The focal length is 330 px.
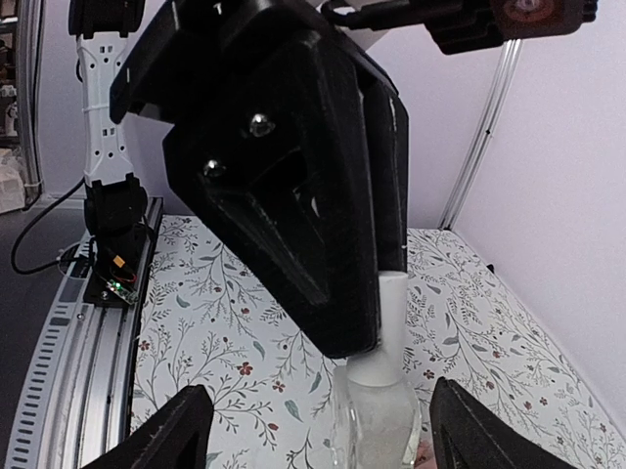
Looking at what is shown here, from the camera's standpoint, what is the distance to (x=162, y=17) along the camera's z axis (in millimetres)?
68

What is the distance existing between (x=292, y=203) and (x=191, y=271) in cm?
44.0

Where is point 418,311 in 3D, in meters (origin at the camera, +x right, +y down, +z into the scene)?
(0.174, 0.132, 0.530)

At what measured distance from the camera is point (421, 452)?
29.6 centimetres

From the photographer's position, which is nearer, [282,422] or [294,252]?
[294,252]

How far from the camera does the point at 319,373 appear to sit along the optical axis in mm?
390

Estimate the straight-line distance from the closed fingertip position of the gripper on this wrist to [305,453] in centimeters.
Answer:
26.8

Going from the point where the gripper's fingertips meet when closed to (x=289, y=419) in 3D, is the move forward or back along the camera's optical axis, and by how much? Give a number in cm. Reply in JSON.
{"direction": "forward", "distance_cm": 23.2}

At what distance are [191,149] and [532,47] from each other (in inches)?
33.58

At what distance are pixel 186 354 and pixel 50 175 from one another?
51.5cm

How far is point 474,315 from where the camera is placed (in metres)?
0.55

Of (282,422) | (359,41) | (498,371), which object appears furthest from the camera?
(498,371)

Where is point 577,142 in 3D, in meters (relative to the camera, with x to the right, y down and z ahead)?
(0.532, -0.183, 0.511)

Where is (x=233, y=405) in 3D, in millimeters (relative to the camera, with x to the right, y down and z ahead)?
(-89, 190, 326)

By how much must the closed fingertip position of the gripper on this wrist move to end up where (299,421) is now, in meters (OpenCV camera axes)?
(-0.017, 0.156, 0.233)

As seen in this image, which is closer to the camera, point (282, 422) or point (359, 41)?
point (359, 41)

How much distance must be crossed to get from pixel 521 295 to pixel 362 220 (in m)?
0.73

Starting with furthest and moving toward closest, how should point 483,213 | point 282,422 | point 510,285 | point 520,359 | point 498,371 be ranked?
1. point 483,213
2. point 510,285
3. point 520,359
4. point 498,371
5. point 282,422

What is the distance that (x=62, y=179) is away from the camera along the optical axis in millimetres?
559

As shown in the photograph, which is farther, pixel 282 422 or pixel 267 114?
pixel 282 422

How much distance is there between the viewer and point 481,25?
7.2 centimetres

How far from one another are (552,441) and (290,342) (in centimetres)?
41.4

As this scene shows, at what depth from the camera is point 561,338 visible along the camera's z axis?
0.52 metres

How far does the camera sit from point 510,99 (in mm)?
677

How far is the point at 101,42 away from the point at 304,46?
0.39m

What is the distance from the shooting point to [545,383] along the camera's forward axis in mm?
423

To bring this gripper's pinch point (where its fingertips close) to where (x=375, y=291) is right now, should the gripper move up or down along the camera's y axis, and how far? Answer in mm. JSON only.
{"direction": "up", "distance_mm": 38}
